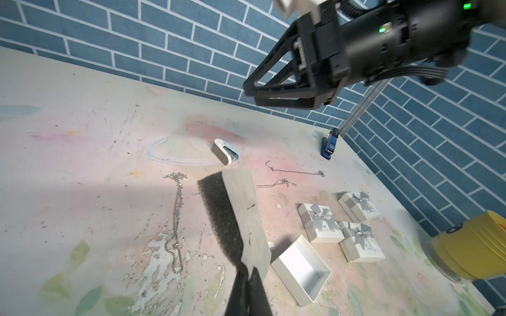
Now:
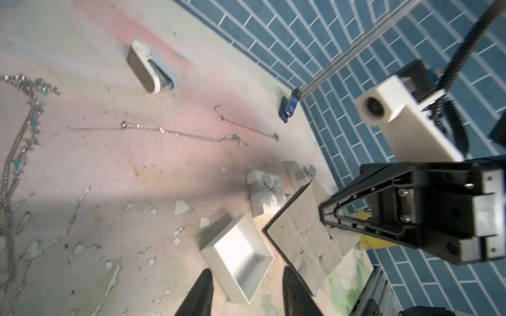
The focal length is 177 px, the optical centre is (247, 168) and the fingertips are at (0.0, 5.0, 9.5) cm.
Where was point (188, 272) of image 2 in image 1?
[264, 279]
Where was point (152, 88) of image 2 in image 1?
[226, 162]
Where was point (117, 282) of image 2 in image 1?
[224, 278]
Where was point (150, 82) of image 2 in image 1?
[225, 159]
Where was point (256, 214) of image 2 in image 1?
[311, 238]
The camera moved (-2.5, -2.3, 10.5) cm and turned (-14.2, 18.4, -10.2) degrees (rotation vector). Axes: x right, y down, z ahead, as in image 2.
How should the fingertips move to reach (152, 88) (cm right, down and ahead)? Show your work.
Same point in image 1: (226, 162)
Lens distortion: small, but non-square pixels can throw off triangulation
Depth ≈ 24.6 cm
Right of the camera ≈ -13.2 cm
Down from the camera ≈ -10.5 cm
From the fingertips = (right, down, depth) − fingertips = (-13.2, -10.5, 24.6) − (0.0, 5.0, 9.5) = (-13.2, -15.5, 15.1) cm
Is that point where the fingertips would close? no
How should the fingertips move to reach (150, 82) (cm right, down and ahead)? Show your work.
Same point in image 1: (225, 159)
Lens distortion: small, but non-square pixels can throw off triangulation
Depth ≈ 24.3 cm
Right of the camera ≈ -13.2 cm
Down from the camera ≈ -11.1 cm
From the fingertips = (right, down, depth) − fingertips = (-13.2, -11.1, 24.3) − (0.0, 5.0, 9.5) = (-13.2, -16.1, 14.8) cm
Is that point where the fingertips would close? no
